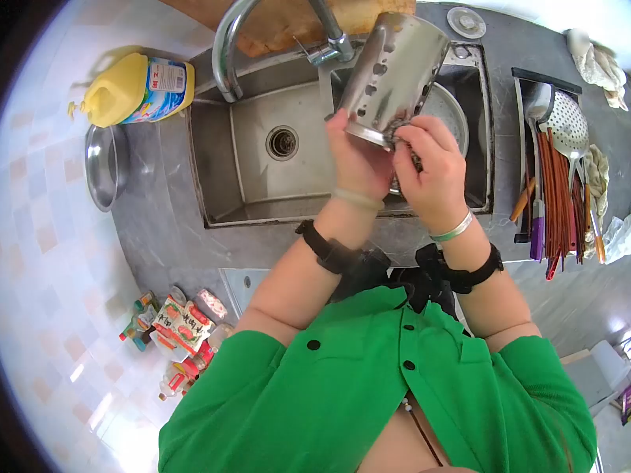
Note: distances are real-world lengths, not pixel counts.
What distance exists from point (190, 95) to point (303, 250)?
518mm

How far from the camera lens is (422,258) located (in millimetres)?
308

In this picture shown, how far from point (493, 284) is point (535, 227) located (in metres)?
0.231

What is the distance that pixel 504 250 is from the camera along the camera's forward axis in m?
0.433

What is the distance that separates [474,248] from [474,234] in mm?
16

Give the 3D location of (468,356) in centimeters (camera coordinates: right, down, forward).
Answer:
(13.9, 11.4, 17.3)

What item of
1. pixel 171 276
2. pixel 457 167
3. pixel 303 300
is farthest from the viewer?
pixel 171 276

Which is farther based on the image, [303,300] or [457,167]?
[303,300]

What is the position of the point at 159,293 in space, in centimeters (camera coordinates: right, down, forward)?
(-67.7, 23.2, 85.8)

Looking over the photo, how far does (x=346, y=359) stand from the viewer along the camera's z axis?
0.195 metres

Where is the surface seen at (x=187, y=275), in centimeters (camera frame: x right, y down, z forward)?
(-44.4, 12.9, 74.1)

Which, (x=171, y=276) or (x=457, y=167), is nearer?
(x=457, y=167)

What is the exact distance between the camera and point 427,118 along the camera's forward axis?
201 mm

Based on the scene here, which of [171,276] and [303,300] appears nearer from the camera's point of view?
[303,300]

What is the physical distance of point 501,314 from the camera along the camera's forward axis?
234 mm

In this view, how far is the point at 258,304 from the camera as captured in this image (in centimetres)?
31.1

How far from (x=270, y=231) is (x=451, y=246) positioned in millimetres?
428

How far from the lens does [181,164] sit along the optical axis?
58.7 cm

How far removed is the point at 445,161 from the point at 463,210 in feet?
0.219

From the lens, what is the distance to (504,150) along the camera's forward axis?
358mm

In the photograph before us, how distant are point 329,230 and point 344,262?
4.4 centimetres

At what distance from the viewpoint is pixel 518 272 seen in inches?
46.43

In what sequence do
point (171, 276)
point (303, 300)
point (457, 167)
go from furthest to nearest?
point (171, 276) > point (303, 300) > point (457, 167)
